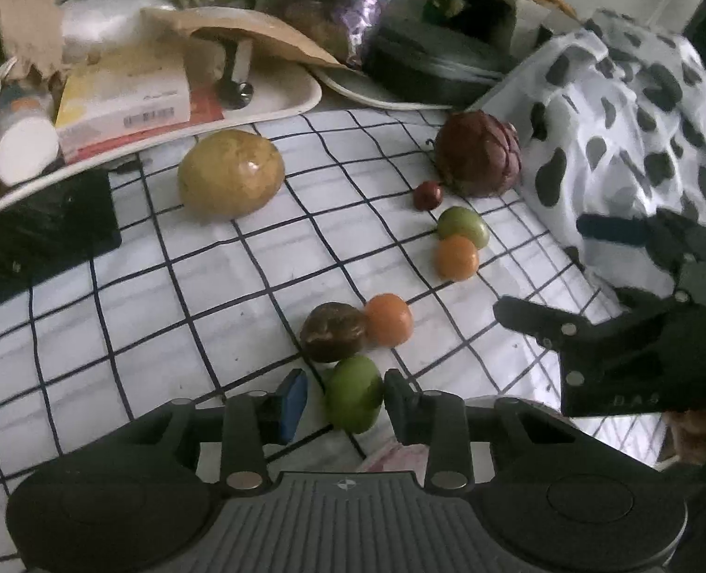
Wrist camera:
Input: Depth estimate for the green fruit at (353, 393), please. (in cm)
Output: 14.4 centimeters.
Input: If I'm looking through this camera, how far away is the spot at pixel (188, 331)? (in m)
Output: 0.160 meters.
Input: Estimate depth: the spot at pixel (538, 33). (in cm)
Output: 36.0 centimeters.
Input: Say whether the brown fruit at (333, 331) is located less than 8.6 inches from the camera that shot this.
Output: Yep.
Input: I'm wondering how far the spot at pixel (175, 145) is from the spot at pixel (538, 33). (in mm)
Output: 517 millimeters.
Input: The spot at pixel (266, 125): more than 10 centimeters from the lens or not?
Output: Yep.
